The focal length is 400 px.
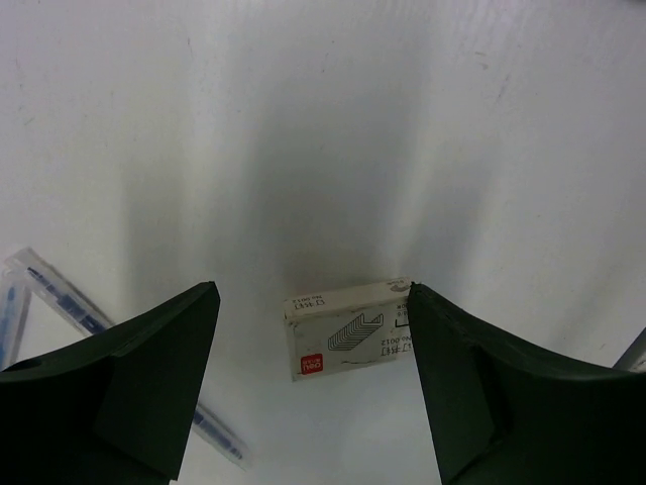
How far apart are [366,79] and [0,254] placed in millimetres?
149

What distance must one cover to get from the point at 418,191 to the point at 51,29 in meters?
0.125

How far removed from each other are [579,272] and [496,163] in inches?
2.63

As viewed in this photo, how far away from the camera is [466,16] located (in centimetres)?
11.8

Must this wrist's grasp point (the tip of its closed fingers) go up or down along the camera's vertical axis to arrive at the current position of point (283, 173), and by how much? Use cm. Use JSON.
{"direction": "up", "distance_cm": 4.3}

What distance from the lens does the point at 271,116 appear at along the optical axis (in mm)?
129

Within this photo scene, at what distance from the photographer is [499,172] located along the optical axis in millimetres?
142

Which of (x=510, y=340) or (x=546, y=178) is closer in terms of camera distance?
(x=510, y=340)

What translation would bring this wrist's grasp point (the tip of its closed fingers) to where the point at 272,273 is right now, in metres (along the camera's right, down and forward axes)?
(-0.015, -0.006, 0.009)

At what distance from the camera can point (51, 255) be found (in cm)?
15.0

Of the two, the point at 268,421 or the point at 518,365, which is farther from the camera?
the point at 268,421

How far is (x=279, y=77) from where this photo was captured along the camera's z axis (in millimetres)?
123

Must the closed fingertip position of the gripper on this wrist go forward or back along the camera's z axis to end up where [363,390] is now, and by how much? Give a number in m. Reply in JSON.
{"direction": "forward", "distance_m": 0.044}

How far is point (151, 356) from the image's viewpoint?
0.096 meters

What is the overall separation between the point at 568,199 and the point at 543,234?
16 millimetres

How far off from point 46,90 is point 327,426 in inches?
7.39

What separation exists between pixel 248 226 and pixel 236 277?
23 mm

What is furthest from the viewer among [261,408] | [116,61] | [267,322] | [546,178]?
[261,408]

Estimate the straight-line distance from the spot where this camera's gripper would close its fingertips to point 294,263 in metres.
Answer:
0.014

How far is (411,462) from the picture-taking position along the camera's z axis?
224mm

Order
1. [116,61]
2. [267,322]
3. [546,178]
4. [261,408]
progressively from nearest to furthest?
[116,61]
[546,178]
[267,322]
[261,408]

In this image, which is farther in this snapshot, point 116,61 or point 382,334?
point 382,334

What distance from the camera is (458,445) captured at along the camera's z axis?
9.3 centimetres

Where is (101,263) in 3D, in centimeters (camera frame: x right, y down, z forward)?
(-8.7, 0.8, 15.2)

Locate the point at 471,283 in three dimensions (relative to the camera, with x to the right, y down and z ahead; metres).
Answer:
(0.061, 0.017, 0.166)

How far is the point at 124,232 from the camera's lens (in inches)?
5.77

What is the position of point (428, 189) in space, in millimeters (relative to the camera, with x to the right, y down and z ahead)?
(37, -19, 144)
